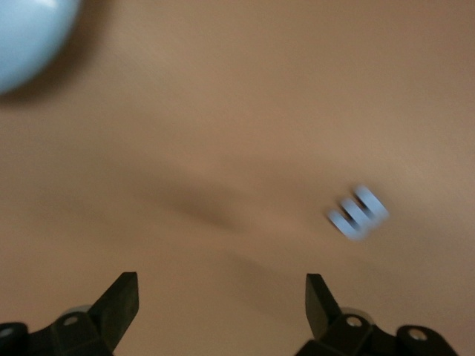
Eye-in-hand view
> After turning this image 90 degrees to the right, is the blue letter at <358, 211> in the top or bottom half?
Bottom.
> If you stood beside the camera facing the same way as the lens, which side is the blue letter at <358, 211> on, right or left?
Right.
